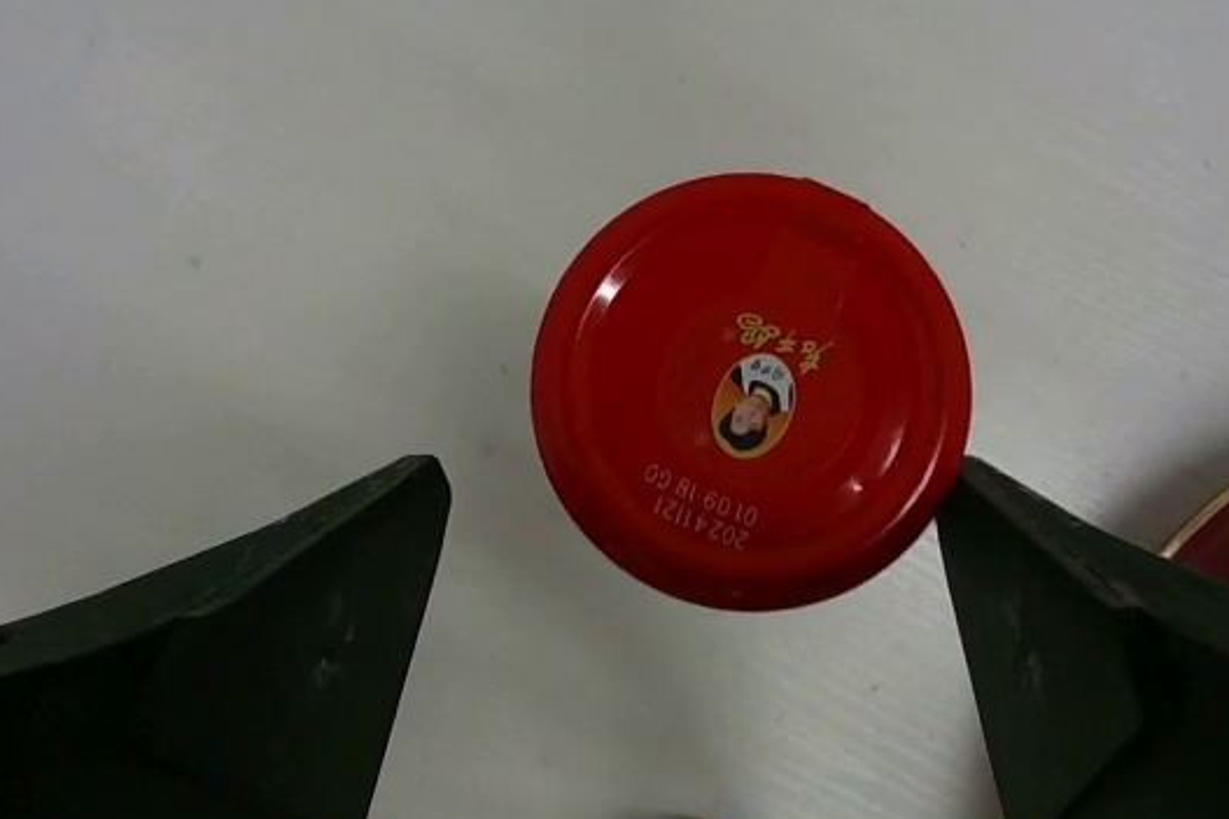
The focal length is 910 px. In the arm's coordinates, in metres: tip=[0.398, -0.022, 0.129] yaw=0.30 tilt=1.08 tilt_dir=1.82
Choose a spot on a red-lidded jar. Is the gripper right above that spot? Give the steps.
Red-lidded jar: pixel (749, 381)
Spot straight below the gripper: (686, 478)
Gap right in the picture ≈ 0.008 m
Gap up in the picture ≈ 0.012 m
Picture right, in the arm's axes = (cos(yaw), sin(yaw)) = (cos(0.30), sin(0.30)) = (0.955, 0.296)
Picture up, in the arm's axes = (-sin(yaw), cos(yaw)) = (-0.296, 0.955)
Move = gap right * picture right + gap up * picture up = 0.008 * (0.955, 0.296) + 0.012 * (-0.296, 0.955) = (0.004, 0.014) m
Goal = tip + move = (0.398, -0.022) + (0.004, 0.014) = (0.402, -0.008) m
Distance to move = sqrt(0.004^2 + 0.014^2) = 0.015 m
Lined up (within 0.02 m)? 0.015 < 0.02, so yes
